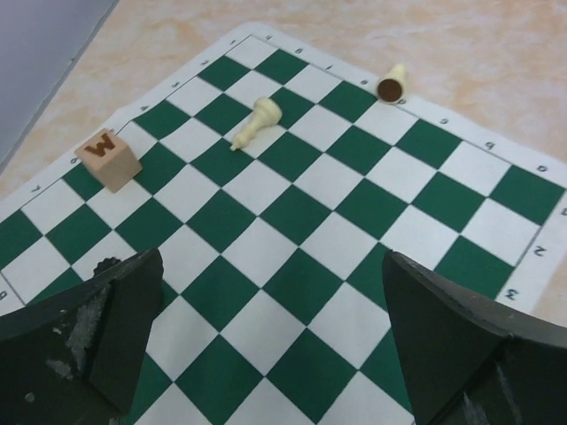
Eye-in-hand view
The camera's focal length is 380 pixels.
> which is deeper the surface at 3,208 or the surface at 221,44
The surface at 221,44.
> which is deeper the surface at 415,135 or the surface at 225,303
The surface at 415,135.
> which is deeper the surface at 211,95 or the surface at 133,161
The surface at 211,95.
